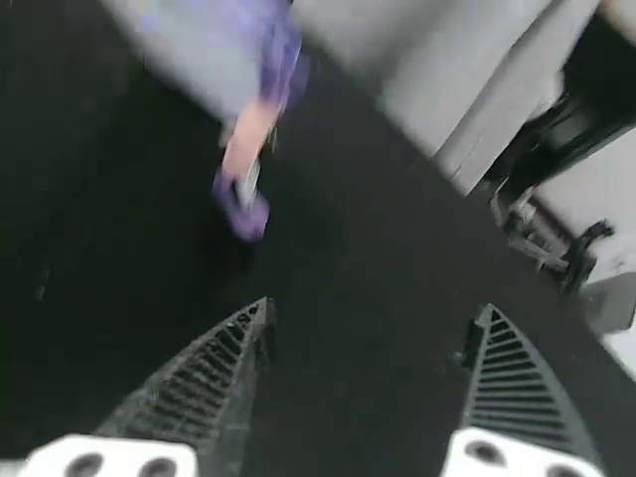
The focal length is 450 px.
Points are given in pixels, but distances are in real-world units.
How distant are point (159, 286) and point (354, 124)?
0.233m

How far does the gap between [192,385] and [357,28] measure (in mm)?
532

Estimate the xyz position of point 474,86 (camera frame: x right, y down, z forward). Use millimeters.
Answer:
(185, -168, 517)

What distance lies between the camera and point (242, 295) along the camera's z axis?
305 millimetres

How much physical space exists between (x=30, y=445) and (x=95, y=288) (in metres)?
0.087

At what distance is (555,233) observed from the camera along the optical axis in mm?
1469

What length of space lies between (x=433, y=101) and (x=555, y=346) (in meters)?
0.301

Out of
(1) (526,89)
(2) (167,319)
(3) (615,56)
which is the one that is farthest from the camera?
(3) (615,56)

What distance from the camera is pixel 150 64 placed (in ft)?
1.150

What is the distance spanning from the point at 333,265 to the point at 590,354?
0.882ft

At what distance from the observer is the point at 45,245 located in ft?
0.871

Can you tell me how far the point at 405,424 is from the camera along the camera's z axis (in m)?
0.316

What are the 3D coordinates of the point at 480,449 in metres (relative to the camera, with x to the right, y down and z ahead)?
(0.028, 0.035, 0.074)

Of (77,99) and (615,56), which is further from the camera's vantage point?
(615,56)

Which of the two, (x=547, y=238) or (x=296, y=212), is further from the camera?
(x=547, y=238)

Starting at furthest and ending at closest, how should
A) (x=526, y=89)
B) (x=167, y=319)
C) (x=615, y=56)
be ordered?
1. (x=615, y=56)
2. (x=526, y=89)
3. (x=167, y=319)

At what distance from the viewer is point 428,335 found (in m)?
0.356

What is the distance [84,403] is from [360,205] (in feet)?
0.798

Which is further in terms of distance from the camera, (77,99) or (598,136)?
(598,136)

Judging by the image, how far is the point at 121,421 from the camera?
8.2 cm

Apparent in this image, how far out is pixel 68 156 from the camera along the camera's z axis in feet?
0.959

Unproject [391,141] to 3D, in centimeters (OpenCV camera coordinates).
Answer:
(7.5, -8.8, 43.1)

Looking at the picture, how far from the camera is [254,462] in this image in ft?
0.871
